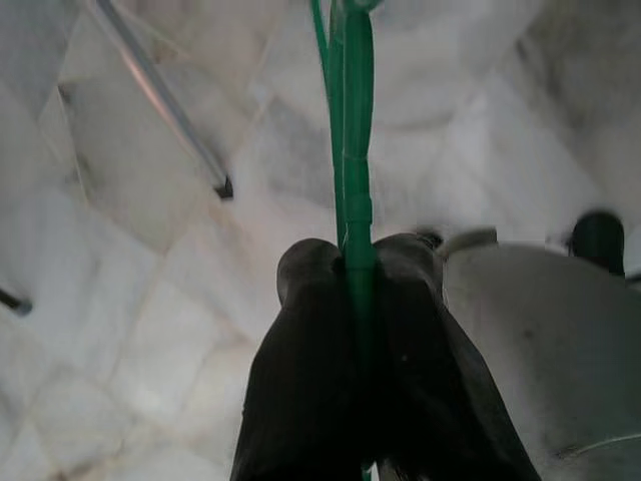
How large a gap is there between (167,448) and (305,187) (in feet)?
1.775

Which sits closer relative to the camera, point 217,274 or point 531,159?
point 531,159

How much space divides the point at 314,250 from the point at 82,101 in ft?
2.390

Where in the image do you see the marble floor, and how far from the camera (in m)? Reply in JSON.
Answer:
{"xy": [120, 300], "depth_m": 0.700}

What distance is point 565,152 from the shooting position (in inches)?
22.61

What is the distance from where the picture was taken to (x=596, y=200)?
0.576 meters

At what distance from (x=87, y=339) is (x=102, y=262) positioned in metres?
0.150

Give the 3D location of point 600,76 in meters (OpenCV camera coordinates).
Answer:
(0.391, -0.234, 0.558)

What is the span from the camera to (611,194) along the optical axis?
0.572 metres

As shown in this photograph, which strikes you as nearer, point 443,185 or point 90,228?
point 443,185

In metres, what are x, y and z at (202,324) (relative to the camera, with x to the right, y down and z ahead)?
(-0.202, 0.138, 0.685)

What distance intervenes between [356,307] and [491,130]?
59.1 cm

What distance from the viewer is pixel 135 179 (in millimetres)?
661

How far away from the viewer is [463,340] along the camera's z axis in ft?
0.210

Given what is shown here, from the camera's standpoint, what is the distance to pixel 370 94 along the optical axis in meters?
0.078

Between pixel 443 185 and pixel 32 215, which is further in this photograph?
pixel 32 215

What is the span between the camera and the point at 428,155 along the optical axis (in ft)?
1.959

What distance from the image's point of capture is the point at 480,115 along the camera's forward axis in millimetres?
582
